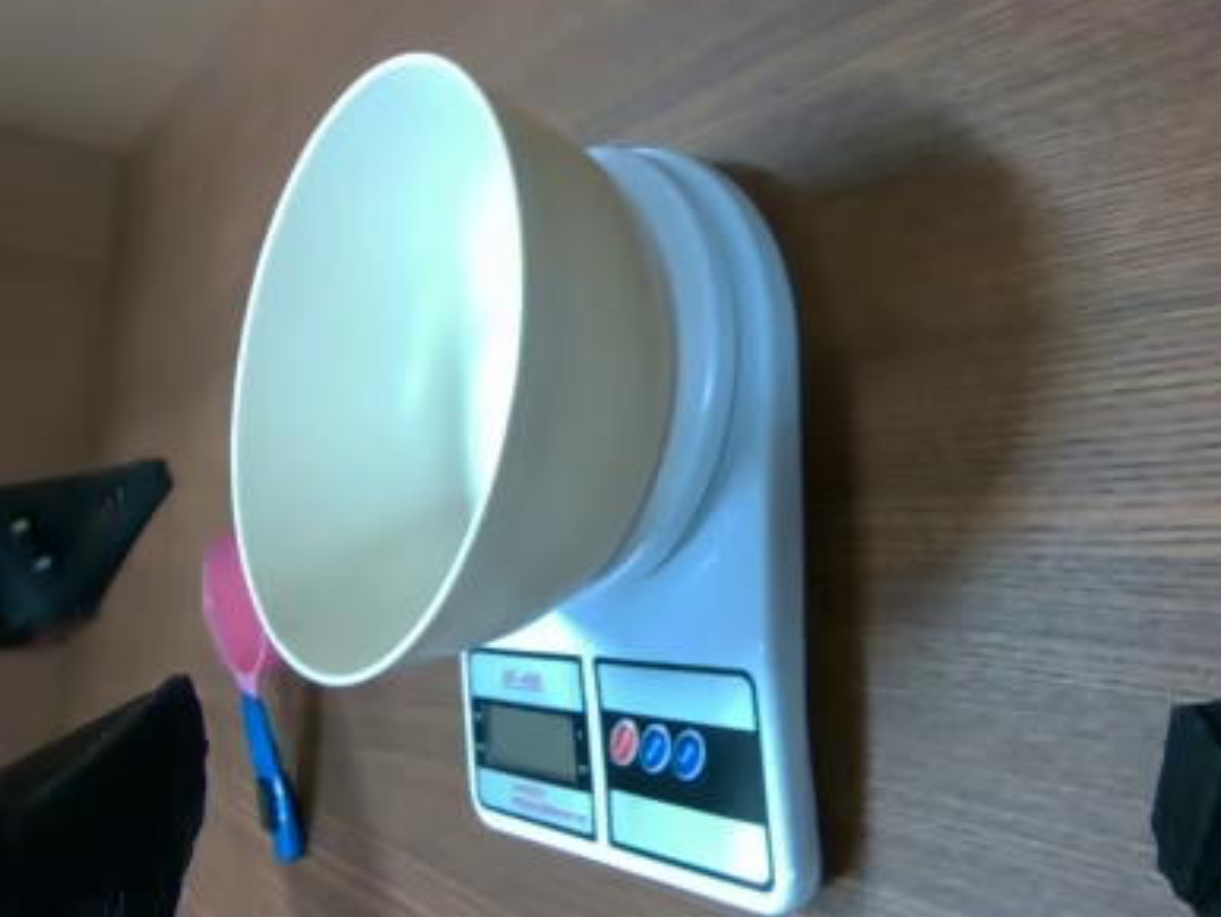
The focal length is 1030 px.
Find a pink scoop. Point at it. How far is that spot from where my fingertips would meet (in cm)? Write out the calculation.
Where the fingertips would meet: at (695, 748), depth ~ 9.5 cm
Pink scoop: at (219, 615), depth ~ 50.0 cm
Forward = object depth - fingertip depth = 50.0 - 9.5 = 40.5 cm
Right of the fingertips ~ -23.4 cm
Down from the fingertips ~ 8.5 cm
Distance = sqrt(forward**2 + right**2 + down**2) = sqrt(40.5**2 + (-23.4)**2 + 8.5**2) = 47.5 cm
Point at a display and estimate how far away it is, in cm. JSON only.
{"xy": [529, 738], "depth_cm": 33.2}
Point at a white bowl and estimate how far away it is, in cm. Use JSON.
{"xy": [450, 406], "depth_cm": 34.8}
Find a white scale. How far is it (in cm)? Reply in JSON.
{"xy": [640, 769], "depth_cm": 29.2}
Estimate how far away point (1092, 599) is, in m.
0.22
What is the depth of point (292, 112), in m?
0.63
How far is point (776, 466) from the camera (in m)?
0.27
